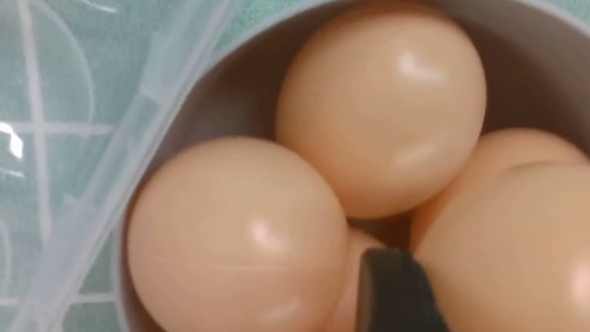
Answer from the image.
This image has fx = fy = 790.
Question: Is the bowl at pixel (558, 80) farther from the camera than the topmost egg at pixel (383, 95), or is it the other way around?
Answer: bowl

